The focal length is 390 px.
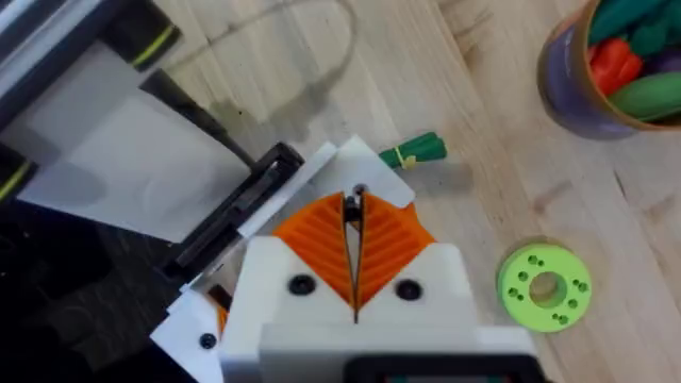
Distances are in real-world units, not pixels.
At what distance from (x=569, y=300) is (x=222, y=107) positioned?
1.337 feet

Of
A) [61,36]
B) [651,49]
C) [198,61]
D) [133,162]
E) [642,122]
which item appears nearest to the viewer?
[61,36]

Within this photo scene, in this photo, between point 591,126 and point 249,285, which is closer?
point 249,285

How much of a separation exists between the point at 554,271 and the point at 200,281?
0.335 m

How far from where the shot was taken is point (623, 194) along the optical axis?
0.403 m

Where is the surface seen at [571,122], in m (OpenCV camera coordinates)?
(0.232, -0.065, 0.399)

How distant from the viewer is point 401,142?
15.87 inches

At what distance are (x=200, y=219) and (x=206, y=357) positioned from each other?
0.089 m

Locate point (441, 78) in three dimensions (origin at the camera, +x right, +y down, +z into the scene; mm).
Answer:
(98, -111, 399)

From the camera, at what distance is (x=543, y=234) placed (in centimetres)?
40.6

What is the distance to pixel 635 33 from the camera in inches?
12.87

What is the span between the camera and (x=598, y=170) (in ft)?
1.318

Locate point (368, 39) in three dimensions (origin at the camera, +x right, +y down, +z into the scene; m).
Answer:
(0.024, -0.150, 0.398)

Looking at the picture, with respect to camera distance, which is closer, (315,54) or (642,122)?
(642,122)

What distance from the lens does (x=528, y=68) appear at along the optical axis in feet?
1.303

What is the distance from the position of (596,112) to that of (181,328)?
13.78 inches

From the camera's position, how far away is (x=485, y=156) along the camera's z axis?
0.403m

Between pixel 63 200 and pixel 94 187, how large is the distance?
1.2cm

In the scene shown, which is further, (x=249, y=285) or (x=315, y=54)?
(x=315, y=54)

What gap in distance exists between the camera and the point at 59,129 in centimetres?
13.6

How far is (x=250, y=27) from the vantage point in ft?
1.313

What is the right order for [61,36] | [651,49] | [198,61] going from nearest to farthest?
[61,36] < [651,49] < [198,61]

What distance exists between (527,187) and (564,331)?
0.521 ft
